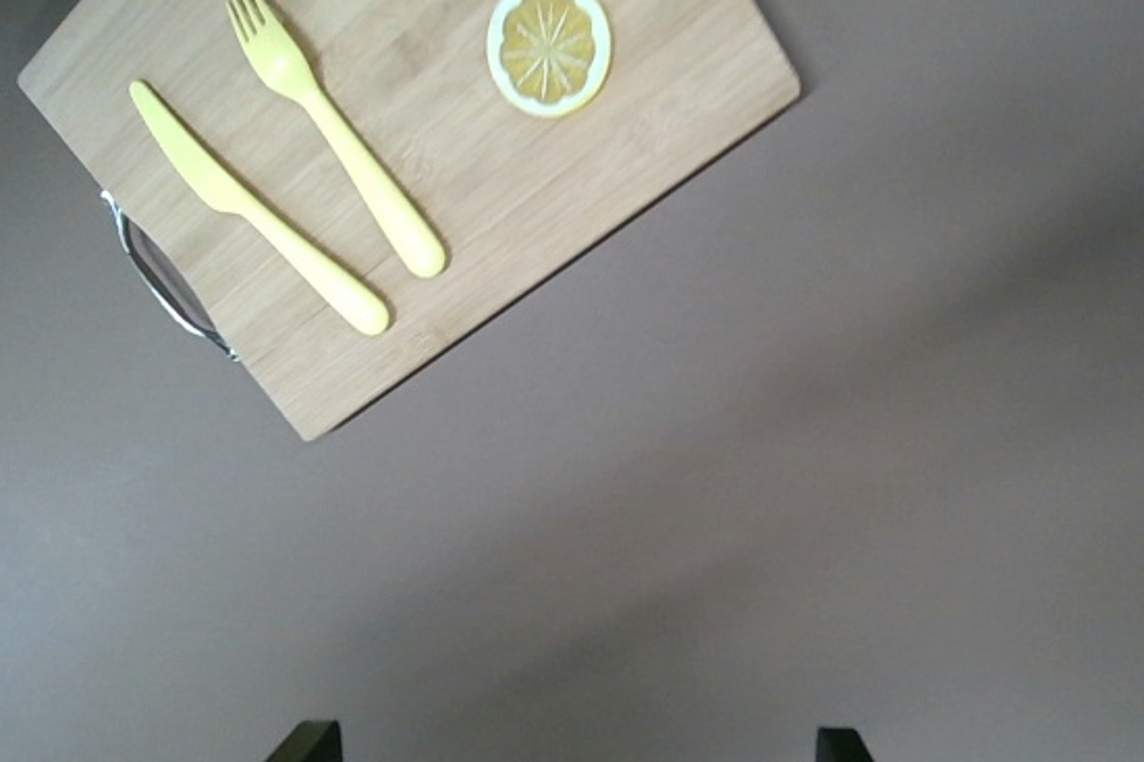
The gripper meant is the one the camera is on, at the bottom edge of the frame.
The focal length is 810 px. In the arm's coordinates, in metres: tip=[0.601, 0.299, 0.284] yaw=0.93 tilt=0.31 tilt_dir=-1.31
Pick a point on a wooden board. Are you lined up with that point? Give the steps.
Wooden board: at (520, 192)
Where the gripper would land: (717, 375)
Gap right in the image ≈ -0.098 m
Gap up in the image ≈ 0.094 m
Image right, in the arm's axes = (cos(yaw), sin(yaw)) = (cos(0.93), sin(0.93)) = (0.598, 0.802)
Image up, in the arm's axes = (-sin(yaw), cos(yaw)) = (-0.802, 0.598)
Move = gap right * image right + gap up * image up = -0.098 * (0.598, 0.802) + 0.094 * (-0.802, 0.598) = (-0.134, -0.022) m
Goal = tip + move = (0.601, 0.299) + (-0.134, -0.022) = (0.467, 0.277) m
Distance to move = sqrt((-0.134)^2 + (-0.022)^2) = 0.136 m
Lined up (within 0.02 m)? 0.136 >= 0.02, so no
